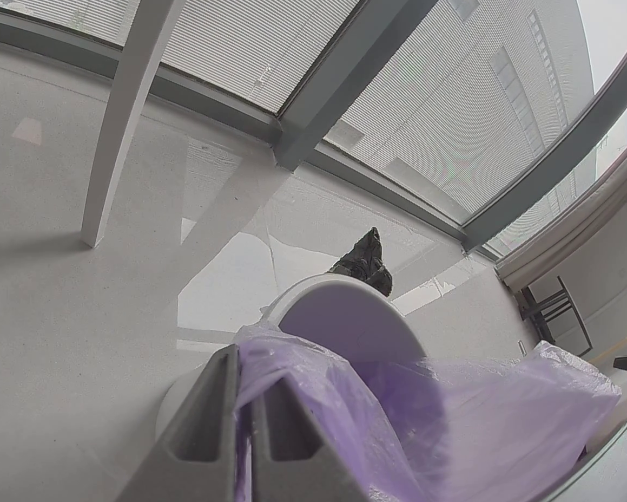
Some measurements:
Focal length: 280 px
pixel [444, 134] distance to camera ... 0.994m
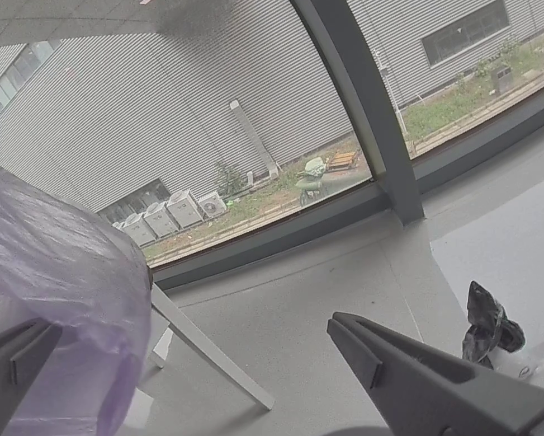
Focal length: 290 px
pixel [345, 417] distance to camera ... 0.494m
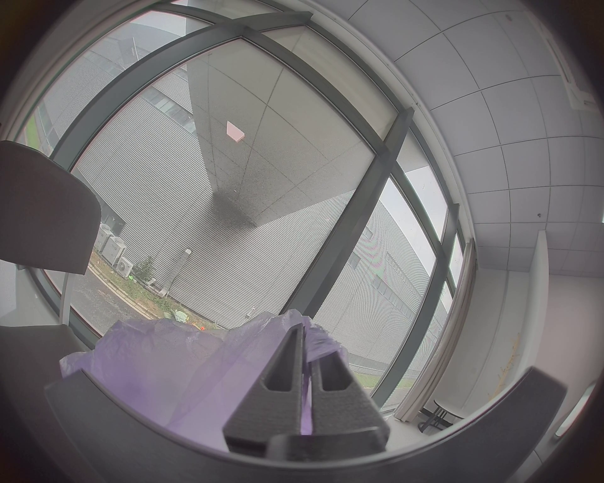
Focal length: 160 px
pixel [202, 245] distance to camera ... 0.615m
